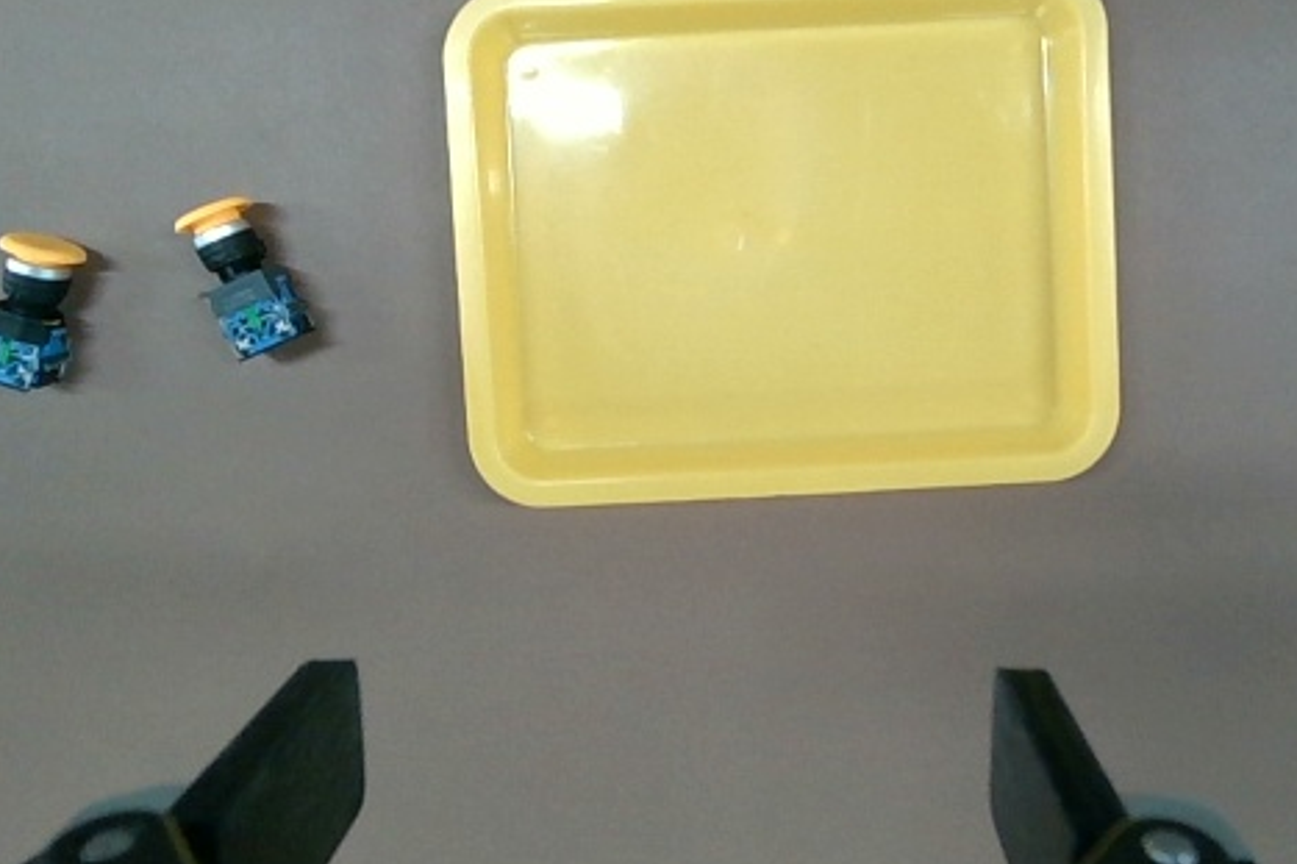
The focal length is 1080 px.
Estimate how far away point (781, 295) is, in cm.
57.4
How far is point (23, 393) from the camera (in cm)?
57.8
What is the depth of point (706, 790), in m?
0.59
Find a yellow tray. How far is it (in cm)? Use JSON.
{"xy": [787, 212], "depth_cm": 57.2}
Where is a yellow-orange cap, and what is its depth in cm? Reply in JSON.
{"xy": [218, 212], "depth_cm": 54.5}
